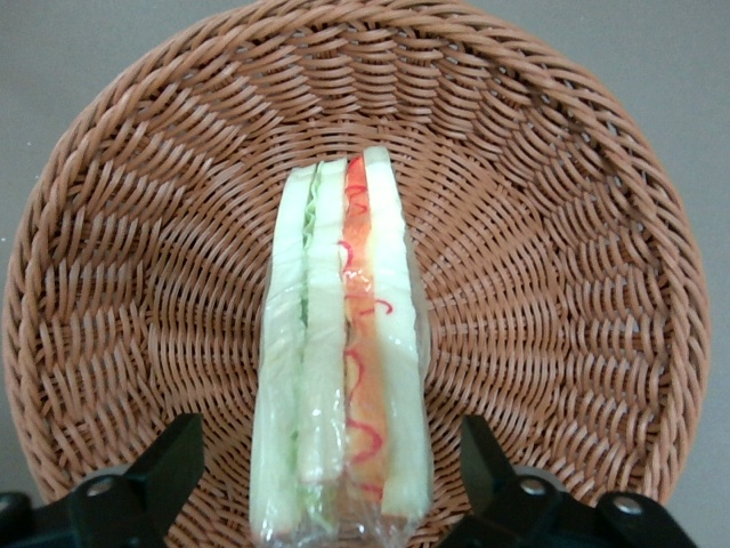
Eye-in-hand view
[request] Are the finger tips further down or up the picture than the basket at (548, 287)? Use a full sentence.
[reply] The finger tips are further down in the picture.
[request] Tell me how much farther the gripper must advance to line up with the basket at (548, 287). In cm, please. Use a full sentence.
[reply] In the gripper's forward direction, the gap from the tips to the basket at (548, 287) measures 6.4 cm.
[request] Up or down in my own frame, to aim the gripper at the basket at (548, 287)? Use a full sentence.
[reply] For pointing at the basket at (548, 287), the required vertical shift in the gripper frame is up.
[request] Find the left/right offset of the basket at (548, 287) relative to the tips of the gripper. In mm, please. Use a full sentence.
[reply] The sideways correction needed to align the end effector with the basket at (548, 287) is 103 mm to the right.
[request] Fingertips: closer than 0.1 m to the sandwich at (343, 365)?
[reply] Yep.
